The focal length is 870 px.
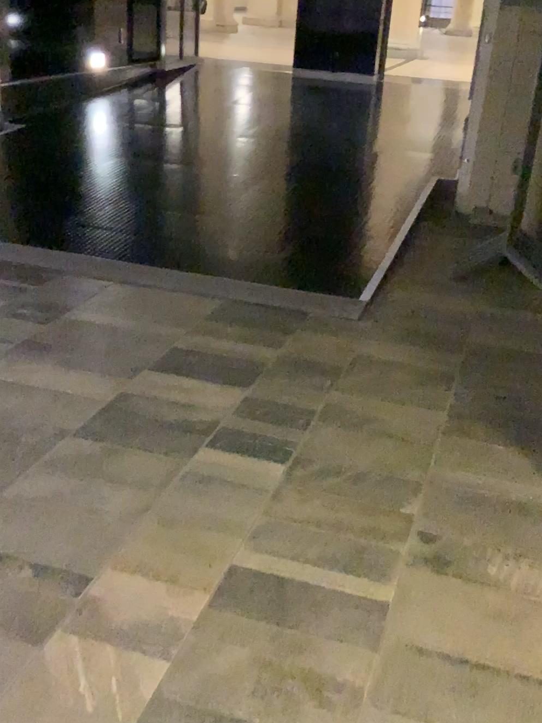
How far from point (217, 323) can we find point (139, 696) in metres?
2.37

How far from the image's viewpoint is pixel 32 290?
4393mm

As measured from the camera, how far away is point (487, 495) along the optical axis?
2.84 m

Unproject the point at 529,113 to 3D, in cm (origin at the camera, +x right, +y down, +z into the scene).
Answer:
(141, -135, 479)

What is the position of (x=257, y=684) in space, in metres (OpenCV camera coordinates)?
(-0.03, 0.74, 1.99)

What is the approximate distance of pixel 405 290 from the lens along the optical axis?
473cm

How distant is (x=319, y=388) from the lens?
3524 millimetres

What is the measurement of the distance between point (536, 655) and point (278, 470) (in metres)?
1.04

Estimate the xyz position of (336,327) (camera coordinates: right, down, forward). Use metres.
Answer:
(0.31, -0.16, 4.16)

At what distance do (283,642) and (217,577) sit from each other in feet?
0.99

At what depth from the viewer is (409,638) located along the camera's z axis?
2.18 metres

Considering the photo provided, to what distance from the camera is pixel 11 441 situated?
2.96 m

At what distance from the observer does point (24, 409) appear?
318 cm

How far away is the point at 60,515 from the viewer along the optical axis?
2.57 metres

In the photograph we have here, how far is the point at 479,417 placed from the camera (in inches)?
133

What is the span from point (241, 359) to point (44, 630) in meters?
1.81

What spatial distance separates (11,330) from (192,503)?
5.29 feet
